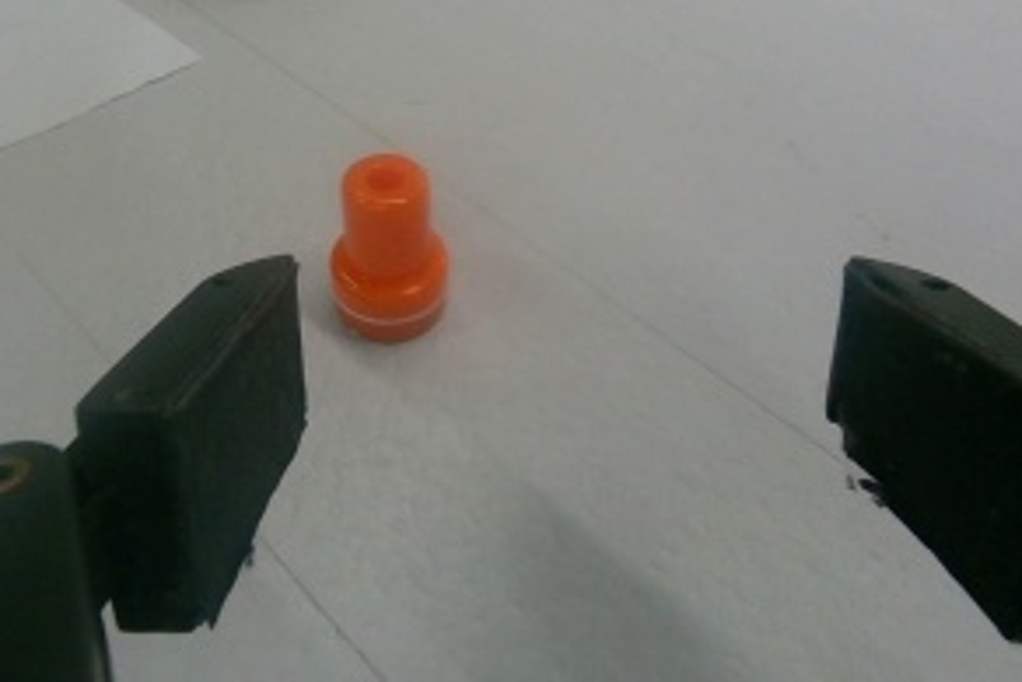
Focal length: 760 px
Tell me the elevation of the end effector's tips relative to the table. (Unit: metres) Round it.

about 0.05 m

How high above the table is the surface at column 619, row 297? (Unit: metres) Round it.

about 0.00 m

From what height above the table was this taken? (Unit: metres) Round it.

about 0.14 m

